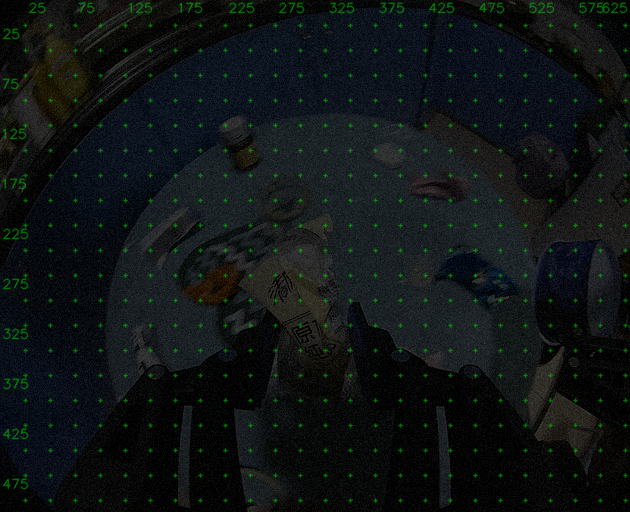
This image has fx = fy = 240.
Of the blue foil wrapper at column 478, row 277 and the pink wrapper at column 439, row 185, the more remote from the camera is the pink wrapper.
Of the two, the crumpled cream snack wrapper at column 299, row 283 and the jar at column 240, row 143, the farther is the jar.
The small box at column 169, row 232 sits 25 centimeters from the camera.
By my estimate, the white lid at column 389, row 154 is 28 centimeters from the camera.
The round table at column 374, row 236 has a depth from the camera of 24 centimeters.
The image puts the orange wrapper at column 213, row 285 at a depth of 23 centimeters.
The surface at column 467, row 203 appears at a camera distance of 25 centimeters.
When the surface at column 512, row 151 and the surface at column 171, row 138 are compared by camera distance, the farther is the surface at column 512, row 151.
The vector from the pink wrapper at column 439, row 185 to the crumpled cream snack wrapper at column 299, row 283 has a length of 24 centimeters.
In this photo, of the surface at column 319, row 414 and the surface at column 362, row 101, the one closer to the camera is the surface at column 319, row 414.
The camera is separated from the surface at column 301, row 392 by 10 centimeters.
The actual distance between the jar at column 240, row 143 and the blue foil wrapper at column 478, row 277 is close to 30 centimeters.
